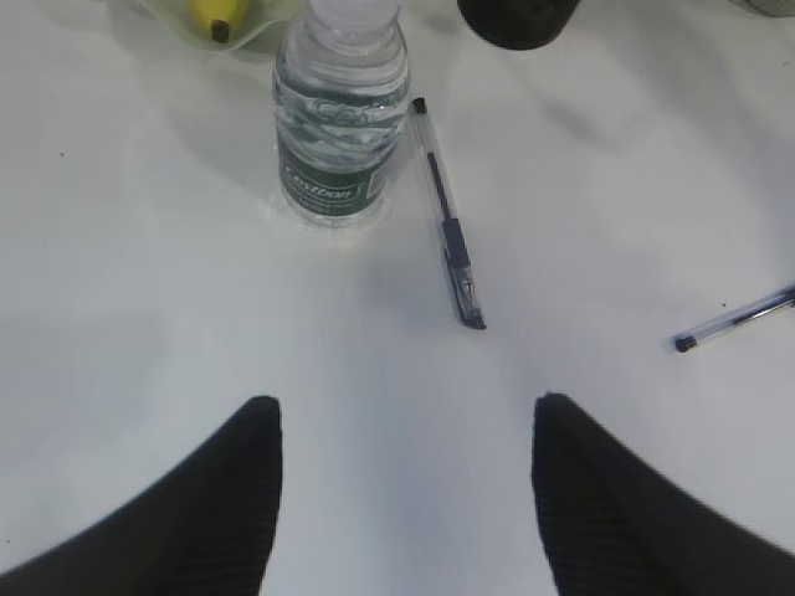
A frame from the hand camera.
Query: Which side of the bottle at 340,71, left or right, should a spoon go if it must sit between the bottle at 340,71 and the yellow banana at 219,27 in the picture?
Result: Left.
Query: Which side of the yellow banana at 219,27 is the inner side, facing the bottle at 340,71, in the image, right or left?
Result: Right.
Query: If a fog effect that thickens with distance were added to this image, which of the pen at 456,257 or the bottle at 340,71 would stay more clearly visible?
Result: The bottle.
